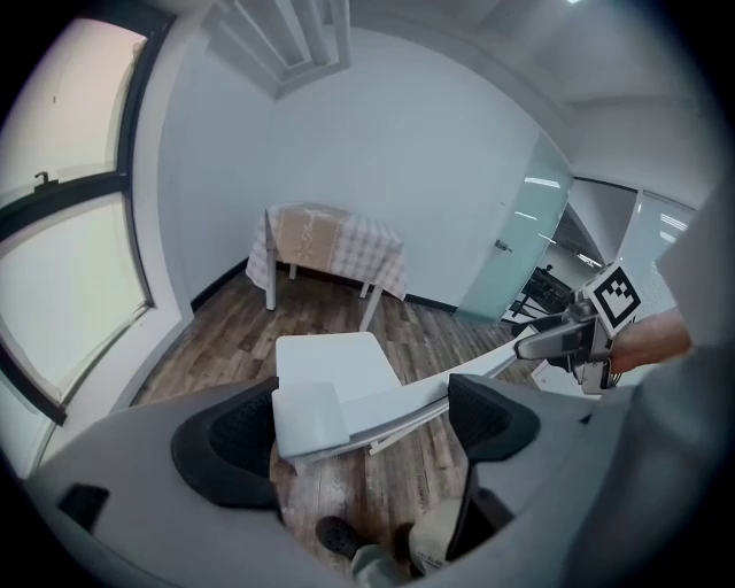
A straight line from the point at column 441, row 301 to the table at column 334, row 241 would be 1584mm long.
Measured from the camera, the point at column 332, row 137 is 1112mm away.
The table at column 334, row 241 lies at roughly 925mm from the camera.
